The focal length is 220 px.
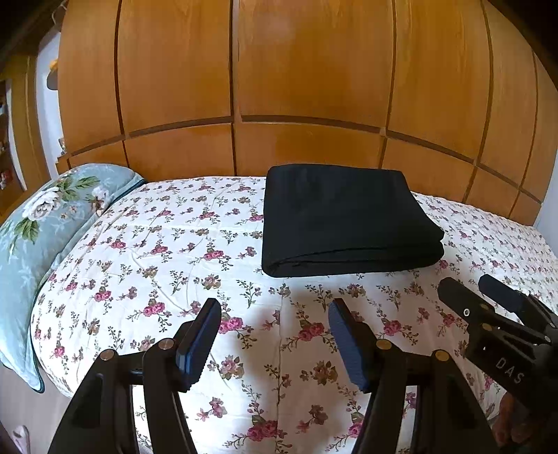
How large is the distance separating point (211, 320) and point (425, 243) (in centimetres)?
30.8

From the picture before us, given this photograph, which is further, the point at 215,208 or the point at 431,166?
the point at 431,166

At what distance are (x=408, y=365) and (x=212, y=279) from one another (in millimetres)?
256

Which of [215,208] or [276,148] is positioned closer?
[215,208]

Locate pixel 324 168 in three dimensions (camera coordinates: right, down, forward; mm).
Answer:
(90, -139, 378)

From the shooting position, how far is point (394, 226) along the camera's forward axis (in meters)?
0.288

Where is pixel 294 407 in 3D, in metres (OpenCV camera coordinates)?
(0.018, 0.148, 0.154)

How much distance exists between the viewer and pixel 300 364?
19.1 cm

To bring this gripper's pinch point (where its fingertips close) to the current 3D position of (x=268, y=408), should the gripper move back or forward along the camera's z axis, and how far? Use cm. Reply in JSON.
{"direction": "forward", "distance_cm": 2.3}

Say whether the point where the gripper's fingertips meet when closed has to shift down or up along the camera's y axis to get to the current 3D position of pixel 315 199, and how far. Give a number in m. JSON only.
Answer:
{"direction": "up", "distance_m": 0.105}

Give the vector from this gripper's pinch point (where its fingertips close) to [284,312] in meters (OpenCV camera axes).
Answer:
(0.010, 0.045, 0.113)

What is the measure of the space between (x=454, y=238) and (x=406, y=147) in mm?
284

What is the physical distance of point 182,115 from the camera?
0.473 m

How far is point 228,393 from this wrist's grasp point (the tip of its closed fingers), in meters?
0.118

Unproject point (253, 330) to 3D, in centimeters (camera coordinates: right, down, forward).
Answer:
(-2.4, 9.5, 22.4)

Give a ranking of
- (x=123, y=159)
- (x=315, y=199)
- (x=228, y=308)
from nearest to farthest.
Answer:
1. (x=228, y=308)
2. (x=315, y=199)
3. (x=123, y=159)

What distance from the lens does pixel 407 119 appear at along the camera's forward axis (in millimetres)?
425

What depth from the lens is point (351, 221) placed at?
29.7 centimetres

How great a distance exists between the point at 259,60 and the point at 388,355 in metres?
0.577

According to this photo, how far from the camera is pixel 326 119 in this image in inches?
18.34

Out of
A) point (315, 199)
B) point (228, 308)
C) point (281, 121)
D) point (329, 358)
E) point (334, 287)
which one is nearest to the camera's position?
point (329, 358)

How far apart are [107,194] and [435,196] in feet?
3.224

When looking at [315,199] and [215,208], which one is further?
[215,208]

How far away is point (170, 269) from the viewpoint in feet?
0.942

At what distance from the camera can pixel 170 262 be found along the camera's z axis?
0.300 metres

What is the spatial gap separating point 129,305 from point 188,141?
0.470 m

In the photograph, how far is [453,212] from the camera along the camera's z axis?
1.471ft
